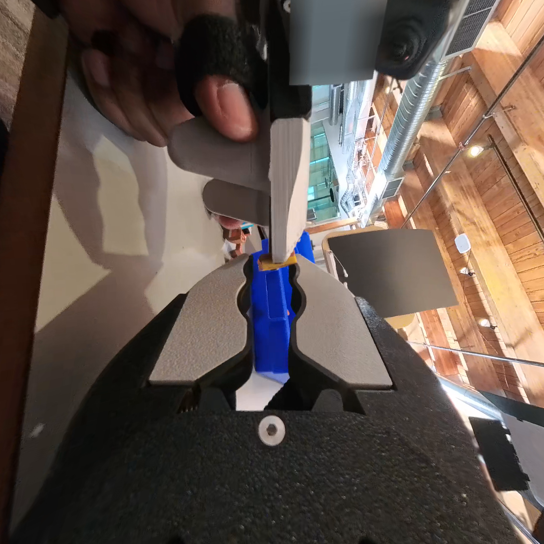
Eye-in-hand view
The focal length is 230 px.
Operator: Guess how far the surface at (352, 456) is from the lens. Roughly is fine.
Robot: Approx. 5 cm
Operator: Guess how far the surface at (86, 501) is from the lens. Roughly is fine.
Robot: Approx. 4 cm
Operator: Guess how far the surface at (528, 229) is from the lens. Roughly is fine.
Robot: Approx. 268 cm
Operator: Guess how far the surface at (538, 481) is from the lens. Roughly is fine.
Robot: Approx. 55 cm
